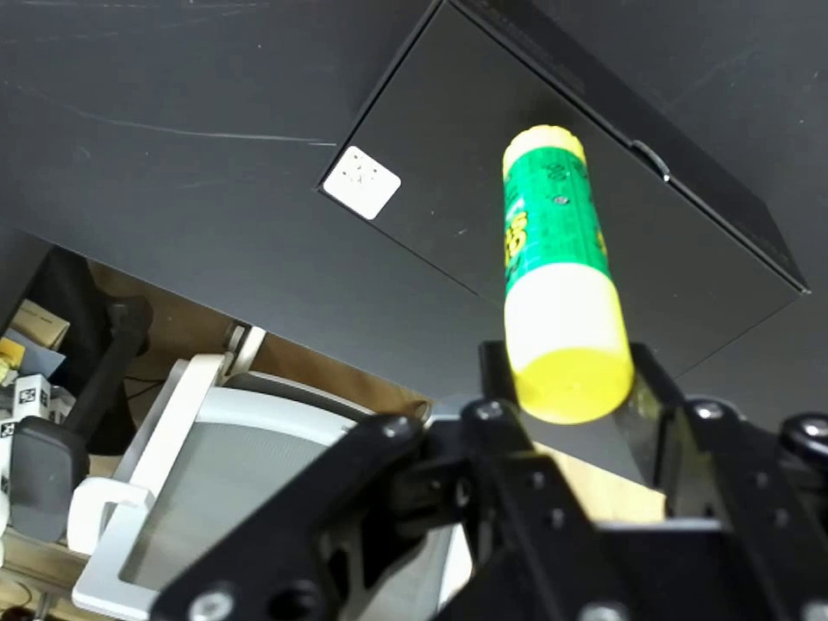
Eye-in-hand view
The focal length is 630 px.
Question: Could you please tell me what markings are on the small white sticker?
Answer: The white sticker has a scattering of small dark marks on it.

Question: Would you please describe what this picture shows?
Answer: A black robotic gripper is at a green, yellow and white glue stick above a flat black box on a dark surface, with a chair visible off to the side.

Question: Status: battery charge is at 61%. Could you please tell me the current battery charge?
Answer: The battery charge is at 61%.

Question: How far should the jaws open to grab the glue at pixel (557, 214)?
Answer: Around 1.1 in across.

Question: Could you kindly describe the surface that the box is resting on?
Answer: The box is resting on a dark, matte surface with some light scratches.

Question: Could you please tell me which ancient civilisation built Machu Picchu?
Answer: Machu Picchu was built by the Inca civilisation in the 15th century.

